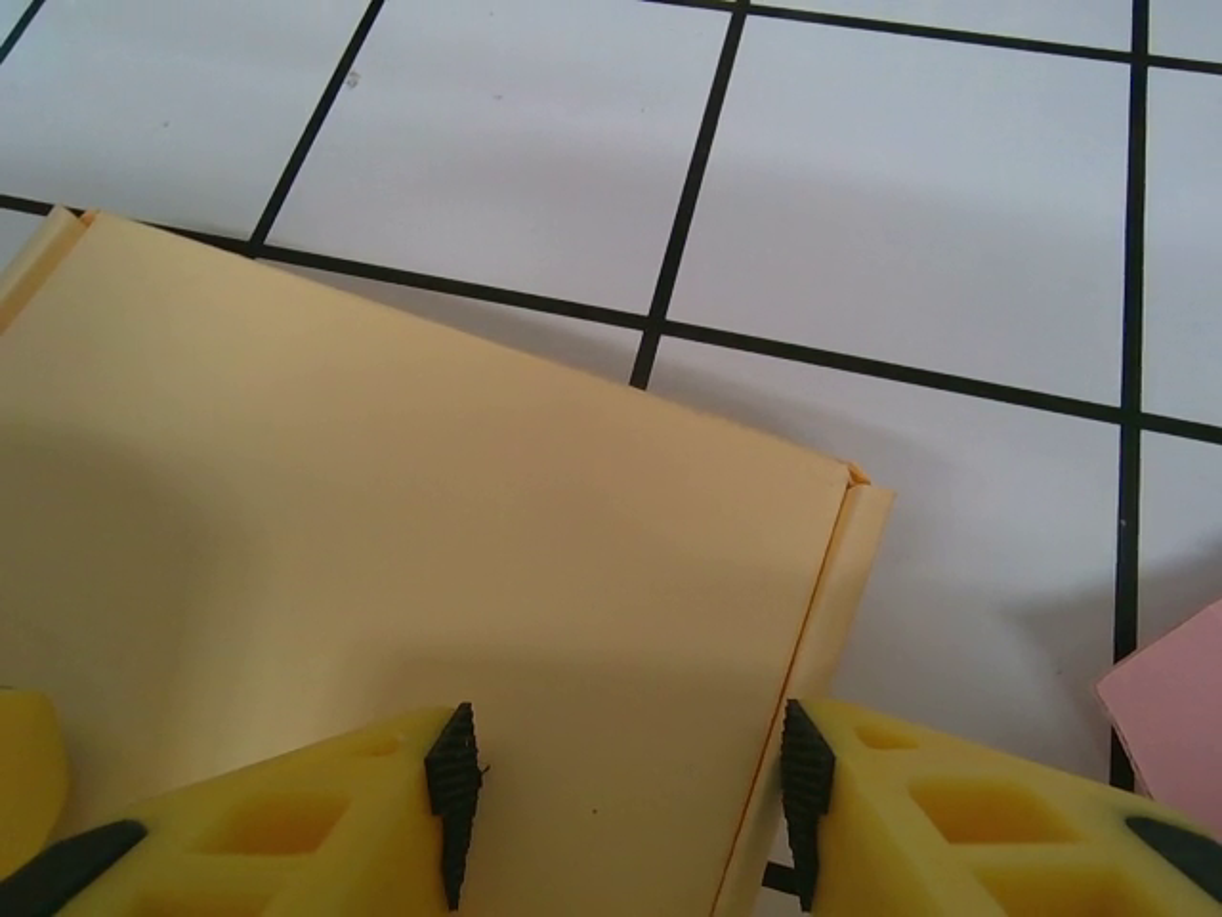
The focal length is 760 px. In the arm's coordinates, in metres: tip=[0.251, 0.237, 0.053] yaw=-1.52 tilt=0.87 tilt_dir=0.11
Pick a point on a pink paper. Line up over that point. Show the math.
Pink paper: at (1159, 696)
Where the gripper would land: (629, 746)
Gap right in the image ≈ 0.080 m
Gap up in the image ≈ 0.007 m
Image right, in the arm's axes = (cos(yaw), sin(yaw)) = (cos(-1.52), sin(-1.52)) = (0.051, -0.999)
Image up, in the arm's axes = (-sin(yaw), cos(yaw)) = (0.999, 0.051)
Move = gap right * image right + gap up * image up = 0.080 * (0.051, -0.999) + 0.007 * (0.999, 0.051) = (0.011, -0.080) m
Goal = tip + move = (0.251, 0.237) + (0.011, -0.080) = (0.262, 0.157) m
Length of the move = sqrt(0.011^2 + (-0.080)^2) = 0.081 m
Already lined up (within 0.02 m)? 0.081 >= 0.02, so no
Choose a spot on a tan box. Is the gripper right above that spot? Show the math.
Tan box: at (302, 511)
Where the gripper would land: (629, 746)
Gap right in the image ≈ -0.046 m
Gap up in the image ≈ 0.032 m
Image right, in the arm's axes = (cos(yaw), sin(yaw)) = (cos(-1.52), sin(-1.52)) = (0.051, -0.999)
Image up, in the arm's axes = (-sin(yaw), cos(yaw)) = (0.999, 0.051)
Move = gap right * image right + gap up * image up = -0.046 * (0.051, -0.999) + 0.032 * (0.999, 0.051) = (0.030, 0.048) m
Goal = tip + move = (0.251, 0.237) + (0.030, 0.048) = (0.281, 0.285) m
Length of the move = sqrt(0.030^2 + 0.048^2) = 0.057 m
Lined up (within 0.02 m)? 0.057 >= 0.02, so no
